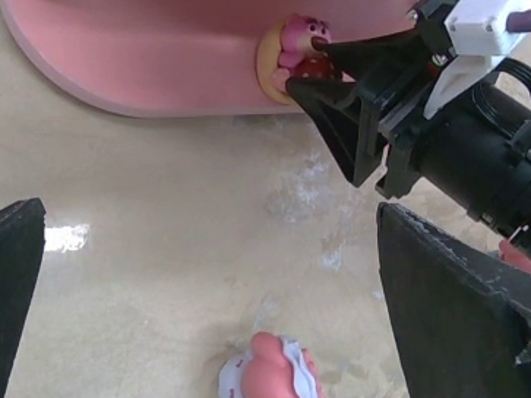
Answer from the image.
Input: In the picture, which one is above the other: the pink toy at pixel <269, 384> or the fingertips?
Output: the fingertips
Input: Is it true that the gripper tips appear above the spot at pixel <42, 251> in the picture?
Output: yes
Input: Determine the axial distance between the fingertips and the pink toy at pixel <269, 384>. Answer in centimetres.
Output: 1.5
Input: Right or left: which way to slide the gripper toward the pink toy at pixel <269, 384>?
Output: right
